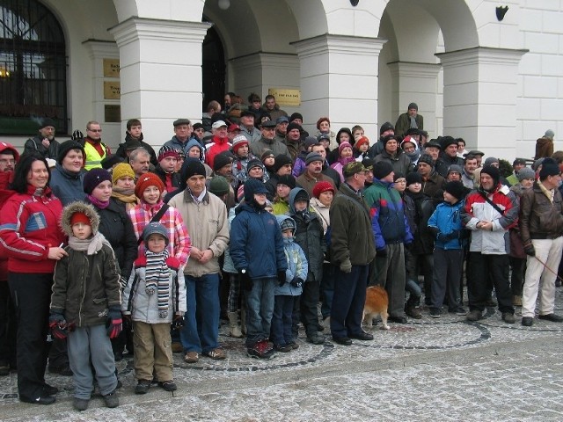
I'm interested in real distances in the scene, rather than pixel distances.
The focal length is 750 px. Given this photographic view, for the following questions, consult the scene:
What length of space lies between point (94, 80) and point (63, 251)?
346 inches

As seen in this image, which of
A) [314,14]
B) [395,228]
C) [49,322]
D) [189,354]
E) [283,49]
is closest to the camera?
[49,322]

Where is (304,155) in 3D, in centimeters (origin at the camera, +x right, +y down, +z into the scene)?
(33, -80, 1064)

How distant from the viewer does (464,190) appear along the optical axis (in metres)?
9.01

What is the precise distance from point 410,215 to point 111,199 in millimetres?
4096

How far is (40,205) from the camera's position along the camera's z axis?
233 inches

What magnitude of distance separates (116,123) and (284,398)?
29.3ft

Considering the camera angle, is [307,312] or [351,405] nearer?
[351,405]

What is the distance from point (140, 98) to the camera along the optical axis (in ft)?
37.4

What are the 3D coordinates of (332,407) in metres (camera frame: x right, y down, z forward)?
(0.40, 1.54, 5.84)

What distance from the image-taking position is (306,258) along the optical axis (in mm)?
7566

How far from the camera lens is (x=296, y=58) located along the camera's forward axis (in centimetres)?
1585

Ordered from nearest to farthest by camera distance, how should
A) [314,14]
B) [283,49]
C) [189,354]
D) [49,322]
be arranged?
[49,322] → [189,354] → [314,14] → [283,49]

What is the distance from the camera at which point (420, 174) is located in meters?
9.88

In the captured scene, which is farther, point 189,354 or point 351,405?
point 189,354

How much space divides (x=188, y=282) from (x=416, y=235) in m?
3.52

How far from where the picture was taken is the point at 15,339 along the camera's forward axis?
6.59m

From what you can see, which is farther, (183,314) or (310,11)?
(310,11)

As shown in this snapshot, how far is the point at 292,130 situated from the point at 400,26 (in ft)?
23.5

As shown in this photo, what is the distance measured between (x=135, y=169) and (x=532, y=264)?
470cm

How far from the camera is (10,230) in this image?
5734 millimetres

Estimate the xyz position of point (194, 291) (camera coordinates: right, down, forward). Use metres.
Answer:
(-0.80, 0.75, 6.93)

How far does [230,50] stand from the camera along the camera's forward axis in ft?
53.9
